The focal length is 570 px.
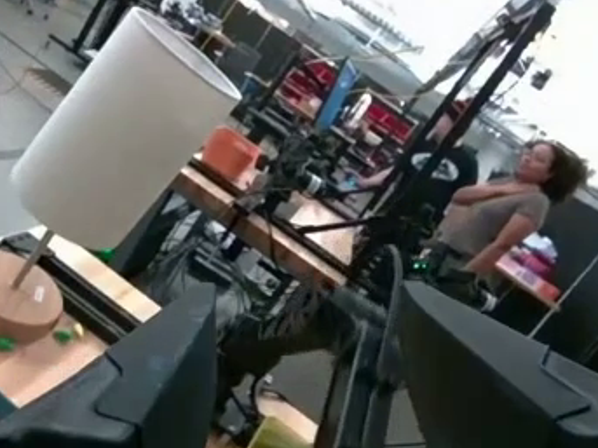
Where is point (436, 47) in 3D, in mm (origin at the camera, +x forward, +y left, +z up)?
(5082, -1216, 1570)

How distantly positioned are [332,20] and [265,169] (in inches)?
140.54

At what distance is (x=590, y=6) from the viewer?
4236 mm

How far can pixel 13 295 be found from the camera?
27.42 inches

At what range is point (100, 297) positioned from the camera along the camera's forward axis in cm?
85.6

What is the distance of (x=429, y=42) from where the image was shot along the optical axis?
199.80 inches

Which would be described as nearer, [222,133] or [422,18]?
[222,133]

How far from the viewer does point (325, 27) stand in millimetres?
5218

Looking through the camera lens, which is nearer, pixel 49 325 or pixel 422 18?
pixel 49 325

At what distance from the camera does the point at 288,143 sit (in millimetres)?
1936

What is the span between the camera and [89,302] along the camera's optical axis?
840 millimetres

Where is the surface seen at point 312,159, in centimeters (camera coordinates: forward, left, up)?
(174.9, -3.9, 19.9)

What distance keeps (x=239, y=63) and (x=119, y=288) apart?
436.9 centimetres

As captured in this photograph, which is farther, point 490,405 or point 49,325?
point 49,325

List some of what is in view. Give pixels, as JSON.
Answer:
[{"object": "person", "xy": [506, 210]}]

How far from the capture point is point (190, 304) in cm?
9.5

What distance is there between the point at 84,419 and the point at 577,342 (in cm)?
400.9

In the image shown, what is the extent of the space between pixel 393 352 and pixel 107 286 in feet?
1.916
